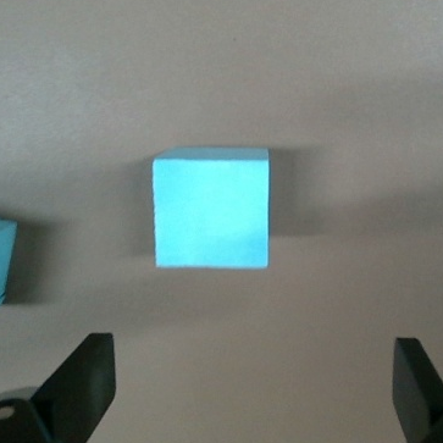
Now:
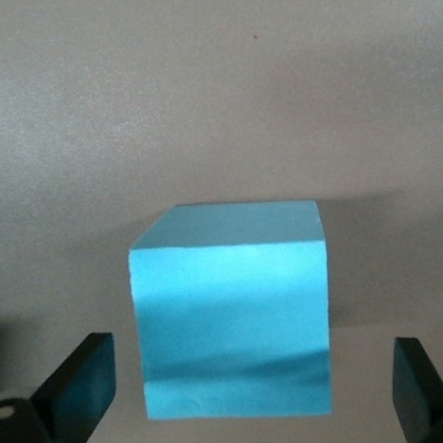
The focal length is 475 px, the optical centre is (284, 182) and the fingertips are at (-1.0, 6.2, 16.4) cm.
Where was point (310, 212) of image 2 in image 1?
[262, 151]
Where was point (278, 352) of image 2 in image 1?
[237, 226]
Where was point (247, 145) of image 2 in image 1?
[225, 110]
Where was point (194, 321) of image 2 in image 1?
[189, 206]
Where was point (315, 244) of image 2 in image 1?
[262, 162]
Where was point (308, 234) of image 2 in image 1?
[259, 157]
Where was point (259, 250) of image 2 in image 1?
[230, 164]
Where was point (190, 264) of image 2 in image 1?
[189, 170]
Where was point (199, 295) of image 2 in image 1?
[193, 190]
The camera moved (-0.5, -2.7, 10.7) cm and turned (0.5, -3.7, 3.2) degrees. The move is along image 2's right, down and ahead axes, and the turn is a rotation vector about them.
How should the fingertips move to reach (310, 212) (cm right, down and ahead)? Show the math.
Same point in image 1: (262, 151)
Lens distortion: small
Without the rotation = (262, 151) rotated by (-0.5, 3.7, -3.2) degrees = (291, 156)
Disparity in y = 156 - 212 = -56 px
Pixels from centre = 156 - 182 = -26 px
Depth = (focal length · move down - pixels from centre · move ahead) / disparity = (475 · (-2.7) - (-26) · 10.7) / (-56) = (-1282.5 - (-278.2)) / (-56) = -1004.3 / (-56) = 17.9 cm
Right of the camera = (x - centre x) · depth / focal length = (310 - 284) · 17.9 / 475 = 1.0 cm
Down from the camera = (y - centre y) · depth / focal length = (212 - 182) · 17.9 / 475 = 1.1 cm
From the fingertips = (right, down, depth) - fingertips = (1.0, 1.1, 17.9) - (-1.0, 6.2, 16.4) = (2.0, -5.1, 1.5) cm
Would closing now pinch that exact spot? no
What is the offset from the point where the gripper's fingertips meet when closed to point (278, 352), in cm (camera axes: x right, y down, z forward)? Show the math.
Same point in image 1: (237, 226)
Lens distortion: small
Without the rotation = (237, 226) rotated by (-0.5, 3.7, -3.2) degrees = (270, 232)
Disparity in y = 232 - 352 = -120 px
Pixels from centre = 232 - 182 = 50 px
Depth = (focal length · move down - pixels from centre · move ahead) / disparity = (475 · (-2.7) - 50 · 10.7) / (-120) = (-1282.5 - 535) / (-120) = -1817.5 / (-120) = 15.1 cm
Right of the camera = (x - centre x) · depth / focal length = (278 - 284) · 15.1 / 475 = -0.2 cm
Down from the camera = (y - centre y) · depth / focal length = (352 - 182) · 15.1 / 475 = 5.4 cm
From the fingertips = (right, down, depth) - fingertips = (-0.2, 5.4, 15.1) - (-1.0, 6.2, 16.4) = (0.8, -0.8, -1.3) cm
Would closing now pinch that exact spot? yes
